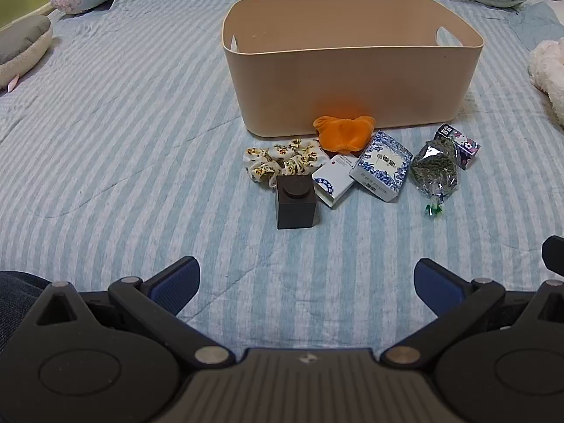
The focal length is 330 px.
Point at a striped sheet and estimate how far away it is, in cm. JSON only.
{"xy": [111, 141], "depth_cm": 36.9}
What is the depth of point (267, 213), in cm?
30.5
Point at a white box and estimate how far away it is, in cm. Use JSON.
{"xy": [334, 180], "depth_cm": 30.6}
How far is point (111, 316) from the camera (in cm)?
7.9
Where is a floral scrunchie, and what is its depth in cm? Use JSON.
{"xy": [279, 159], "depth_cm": 32.8}
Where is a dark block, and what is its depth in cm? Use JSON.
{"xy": [297, 201], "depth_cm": 27.2}
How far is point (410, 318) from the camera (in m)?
0.24
